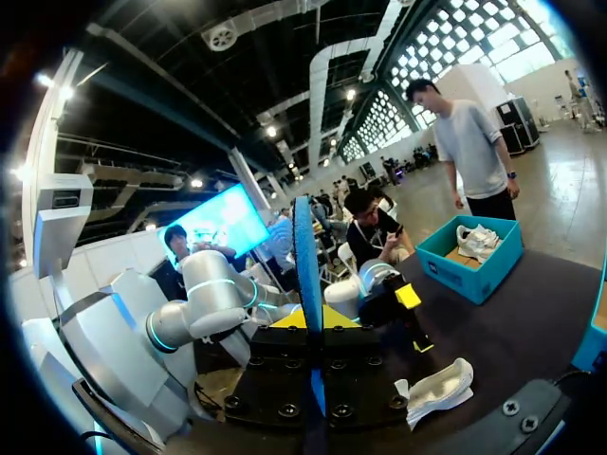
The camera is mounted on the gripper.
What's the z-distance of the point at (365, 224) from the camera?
about 1.49 meters

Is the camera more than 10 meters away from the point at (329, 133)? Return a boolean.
false

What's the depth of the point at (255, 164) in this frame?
about 6.96 meters

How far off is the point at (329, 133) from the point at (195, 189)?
about 5.52 meters

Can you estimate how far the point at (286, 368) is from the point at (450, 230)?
about 0.95 meters

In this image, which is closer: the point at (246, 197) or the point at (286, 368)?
the point at (286, 368)

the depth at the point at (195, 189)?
about 5.61 meters

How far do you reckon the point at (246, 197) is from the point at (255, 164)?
about 5.77 meters

